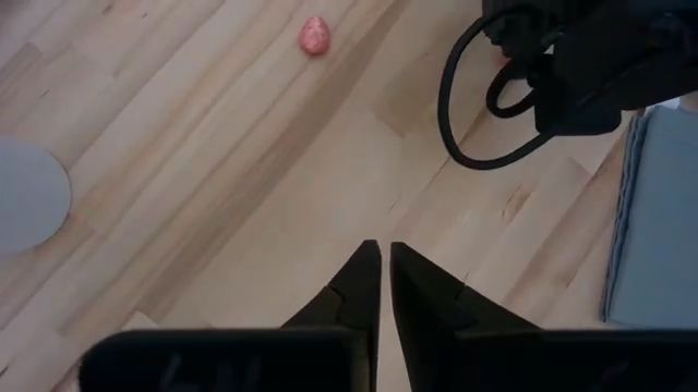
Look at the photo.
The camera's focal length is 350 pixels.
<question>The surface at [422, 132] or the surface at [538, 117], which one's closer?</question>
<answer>The surface at [538, 117], by the look of it.</answer>
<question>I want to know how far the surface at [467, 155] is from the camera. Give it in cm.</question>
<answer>That's 35.5 cm.</answer>
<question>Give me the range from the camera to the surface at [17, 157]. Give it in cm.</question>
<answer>28.8 cm or so.</answer>
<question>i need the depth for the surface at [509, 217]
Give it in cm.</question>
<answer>Roughly 35.9 cm.</answer>
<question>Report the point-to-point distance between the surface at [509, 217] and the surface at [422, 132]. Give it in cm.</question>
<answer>Around 12.5 cm.</answer>
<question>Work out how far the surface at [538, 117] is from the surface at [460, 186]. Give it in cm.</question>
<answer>Around 10.3 cm, point to point.</answer>
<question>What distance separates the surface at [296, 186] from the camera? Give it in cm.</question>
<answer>It's 32.8 cm away.</answer>
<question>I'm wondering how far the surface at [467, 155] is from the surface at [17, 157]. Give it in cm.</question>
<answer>It comes to 39.8 cm.</answer>
